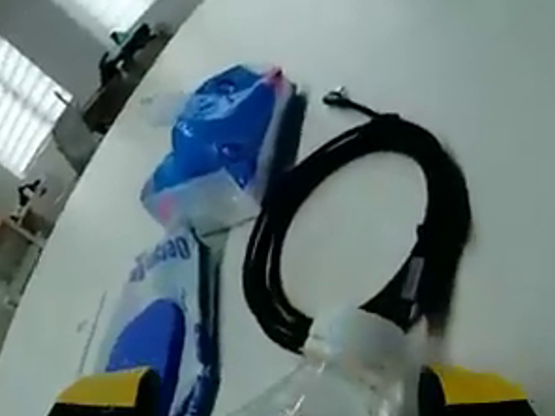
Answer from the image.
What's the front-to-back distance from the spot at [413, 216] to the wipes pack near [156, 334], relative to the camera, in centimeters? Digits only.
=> 7.1
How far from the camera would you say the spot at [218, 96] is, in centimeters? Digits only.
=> 29.9
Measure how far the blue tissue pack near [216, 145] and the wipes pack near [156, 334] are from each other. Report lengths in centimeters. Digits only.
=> 13.4
